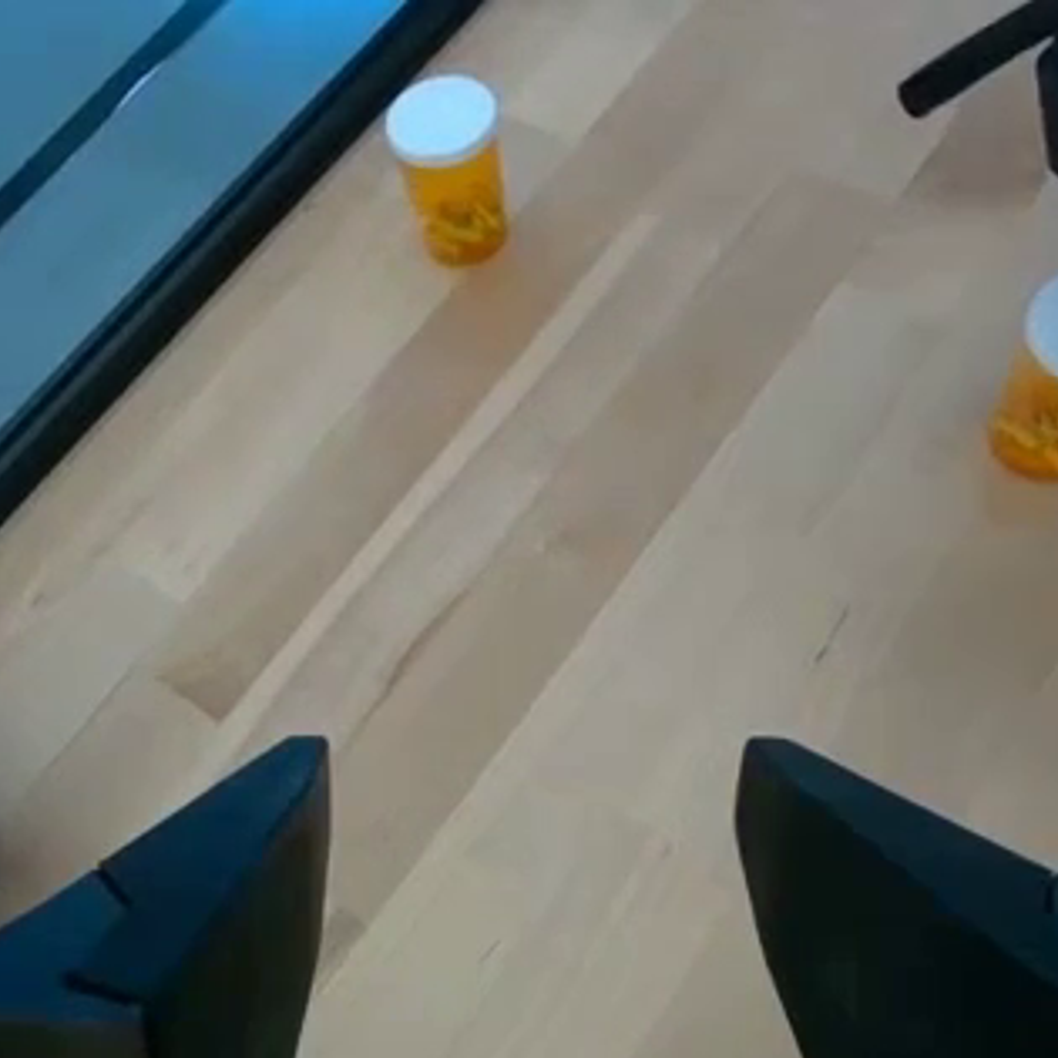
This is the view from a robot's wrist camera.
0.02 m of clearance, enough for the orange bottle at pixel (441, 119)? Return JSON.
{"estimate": false}
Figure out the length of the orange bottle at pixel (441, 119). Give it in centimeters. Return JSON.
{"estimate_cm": 7.5}
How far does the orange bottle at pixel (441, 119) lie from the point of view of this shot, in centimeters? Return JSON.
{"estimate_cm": 43.8}
